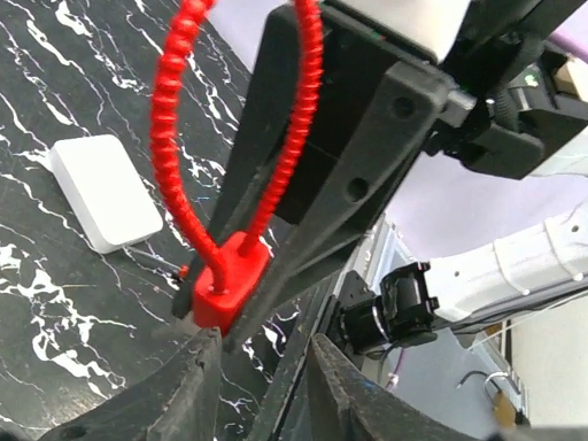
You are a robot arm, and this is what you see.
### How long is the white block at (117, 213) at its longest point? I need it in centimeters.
10.7 cm or so.

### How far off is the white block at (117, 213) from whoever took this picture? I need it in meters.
It's roughly 0.447 m from the lens.

